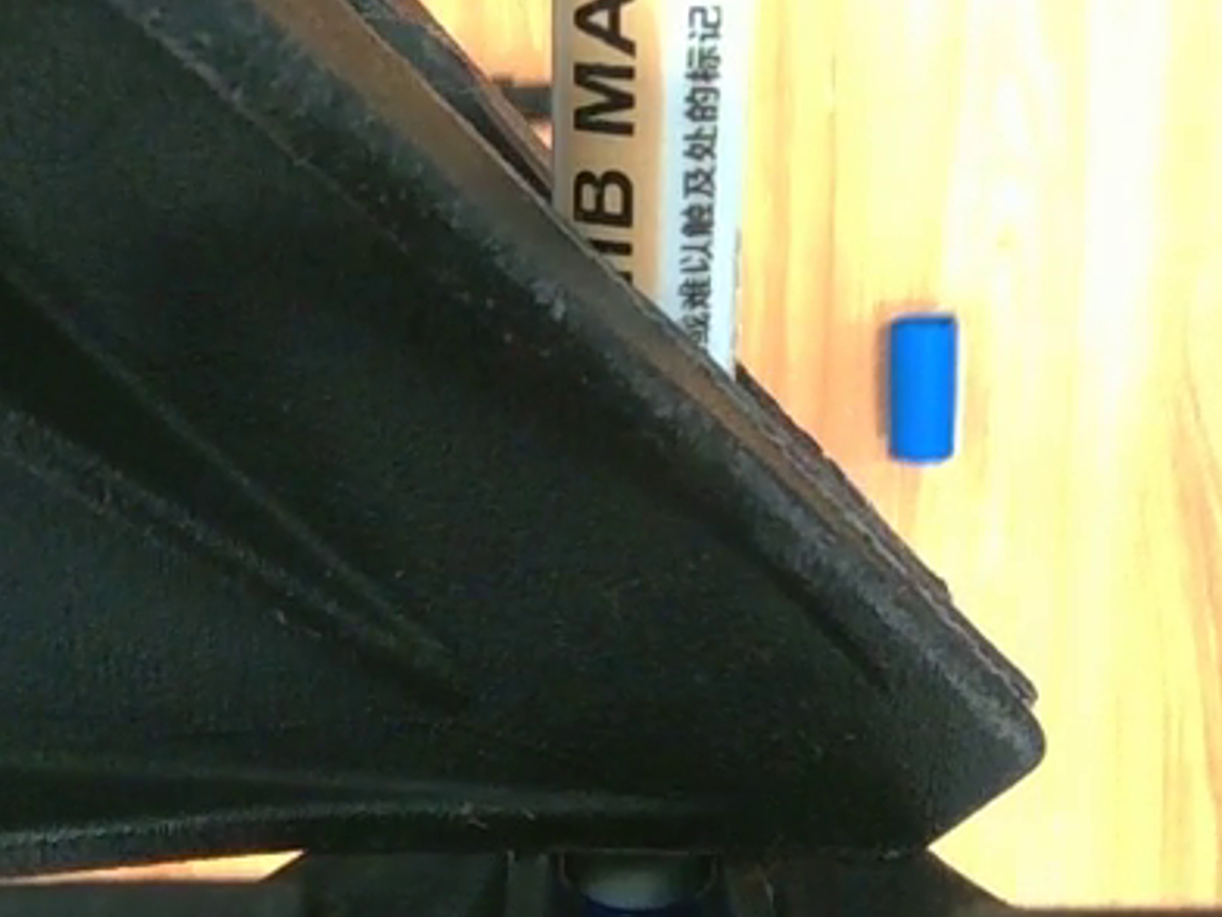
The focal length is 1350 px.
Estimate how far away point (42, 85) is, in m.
0.064
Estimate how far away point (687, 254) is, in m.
0.083
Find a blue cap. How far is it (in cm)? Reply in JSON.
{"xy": [924, 332], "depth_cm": 29.0}
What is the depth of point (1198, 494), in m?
0.306
